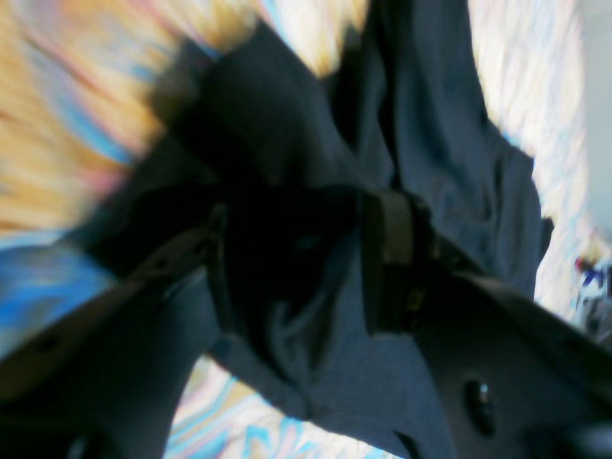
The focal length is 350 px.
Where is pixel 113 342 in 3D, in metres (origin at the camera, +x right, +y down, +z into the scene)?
(-0.034, 0.020, 0.062)

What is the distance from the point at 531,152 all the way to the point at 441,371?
0.43 metres

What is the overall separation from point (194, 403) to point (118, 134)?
9.7cm

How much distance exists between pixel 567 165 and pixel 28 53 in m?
0.72

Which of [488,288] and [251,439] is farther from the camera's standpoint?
[251,439]

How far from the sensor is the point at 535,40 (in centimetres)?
38.9

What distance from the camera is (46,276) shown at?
3.78 inches

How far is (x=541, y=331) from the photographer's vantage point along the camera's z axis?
59mm

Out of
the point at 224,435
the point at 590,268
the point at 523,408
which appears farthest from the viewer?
the point at 590,268

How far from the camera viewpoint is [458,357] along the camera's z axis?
0.252ft

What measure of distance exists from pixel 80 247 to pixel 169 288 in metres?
0.04

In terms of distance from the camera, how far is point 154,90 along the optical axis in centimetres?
11.1

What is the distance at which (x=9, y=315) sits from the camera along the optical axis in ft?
0.30

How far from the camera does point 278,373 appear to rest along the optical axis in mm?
141

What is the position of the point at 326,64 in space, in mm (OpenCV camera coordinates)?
(10, -77, 162)

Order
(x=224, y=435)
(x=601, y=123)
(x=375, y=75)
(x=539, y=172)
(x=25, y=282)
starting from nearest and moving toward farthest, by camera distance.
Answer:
(x=25, y=282) → (x=224, y=435) → (x=375, y=75) → (x=539, y=172) → (x=601, y=123)

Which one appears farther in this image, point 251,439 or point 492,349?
point 251,439

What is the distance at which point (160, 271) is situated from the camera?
3.23 inches

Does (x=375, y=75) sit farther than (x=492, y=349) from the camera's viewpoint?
Yes

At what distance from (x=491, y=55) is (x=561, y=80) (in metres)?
0.30

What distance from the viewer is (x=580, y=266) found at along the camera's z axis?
0.76 m

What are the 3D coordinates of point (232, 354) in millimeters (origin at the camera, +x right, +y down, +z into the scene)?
(-28, 47, 131)

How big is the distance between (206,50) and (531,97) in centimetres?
41.9
